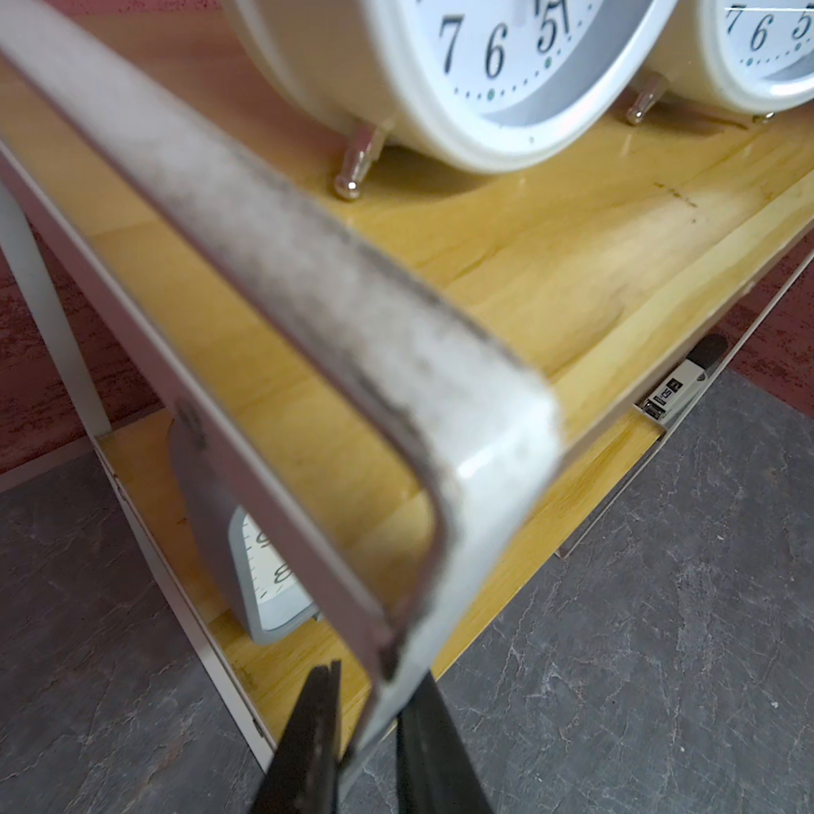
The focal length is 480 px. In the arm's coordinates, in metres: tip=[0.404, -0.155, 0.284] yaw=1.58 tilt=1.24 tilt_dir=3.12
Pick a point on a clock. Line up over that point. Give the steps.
Clock: at (472, 73)
Where the gripper would land: (370, 685)
Error right in the picture ≈ 0.009 m
Error up in the picture ≈ 0.073 m
Picture right, in the arm's axes = (cos(yaw), sin(yaw)) = (cos(1.58), sin(1.58)) = (-0.009, 1.000)
Picture up, in the arm's axes = (-sin(yaw), cos(yaw)) = (-1.000, -0.009)
Move = error right · picture right + error up · picture up = 0.009 · (-0.009, 1.000) + 0.073 · (-1.000, -0.009) = (-0.073, 0.008) m
Target = tip + move = (0.404, -0.155) + (-0.073, 0.008) = (0.331, -0.147) m
Length of the move = √((-0.073)² + 0.008²) = 0.073 m
Already lined up (within 0.02 m)? 0.073 ≥ 0.02, so no
